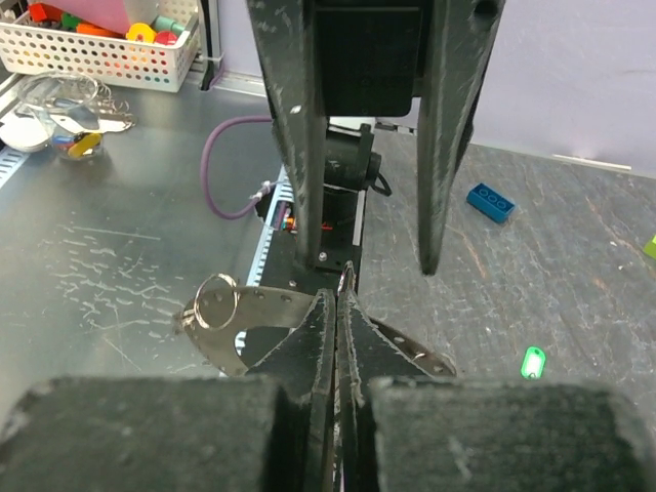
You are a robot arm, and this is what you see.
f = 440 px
[request] Tell me the distance from the viewpoint to pixel (124, 68). [centimetres]
[reply] 71.1 cm
[request] Tell me the distance from the viewpoint to pixel (94, 126). [centimetres]
[reply] 64.3 cm
[request] Tell me the distance from the viewpoint to pixel (195, 148). [centimetres]
[reply] 66.5 cm
[request] Tell me the distance from the viewpoint to pixel (8, 227). [centimetres]
[reply] 53.2 cm
[request] Tell me the distance from the viewpoint to pixel (544, 133). [centimetres]
[reply] 82.2 cm
